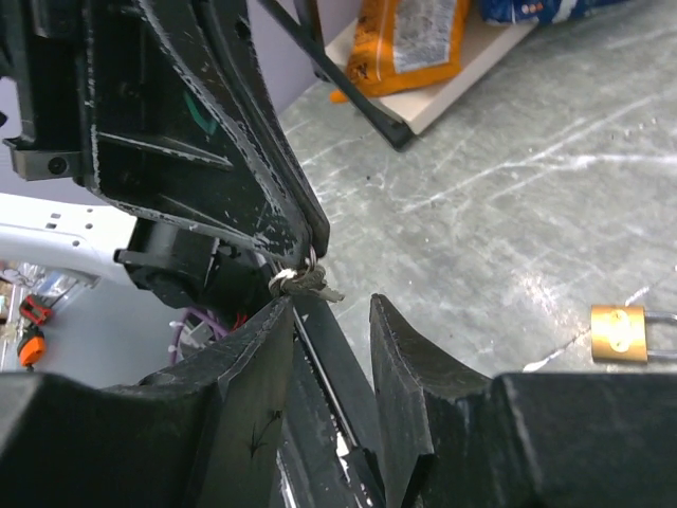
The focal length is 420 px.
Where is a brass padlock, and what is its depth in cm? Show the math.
Location: (617, 325)
Edge pixels: (634, 306), (634, 361)
Size in the image = 361 - 306 = 55 px
Real size ~ 3.7 cm
Distance from the camera = focal length * real size / size in the image = 420 * 3.7 / 55 = 28.3 cm
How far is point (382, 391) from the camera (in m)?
0.108
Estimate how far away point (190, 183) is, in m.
0.143
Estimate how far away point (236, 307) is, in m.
0.454
